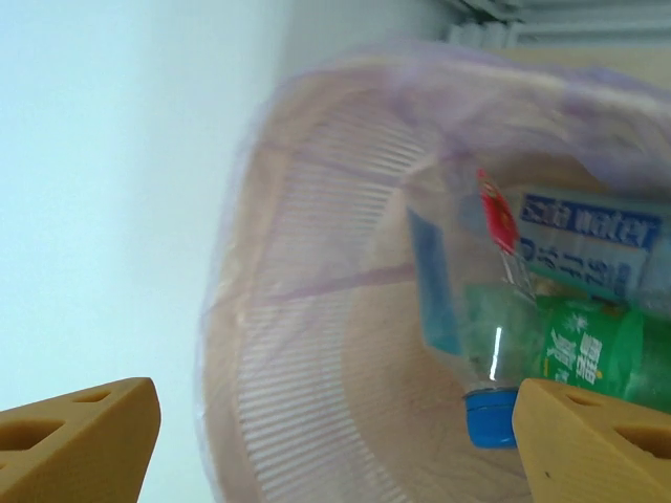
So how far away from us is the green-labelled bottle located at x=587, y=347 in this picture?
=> Roughly 21.1 centimeters.
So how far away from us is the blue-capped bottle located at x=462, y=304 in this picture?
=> Roughly 24.0 centimeters.
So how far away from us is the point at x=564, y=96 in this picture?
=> Roughly 10.4 centimeters.
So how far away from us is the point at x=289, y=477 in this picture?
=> Roughly 25.3 centimeters.
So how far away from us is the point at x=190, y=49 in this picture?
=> Roughly 36.2 centimeters.
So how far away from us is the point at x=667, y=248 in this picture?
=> Roughly 19.0 centimeters.
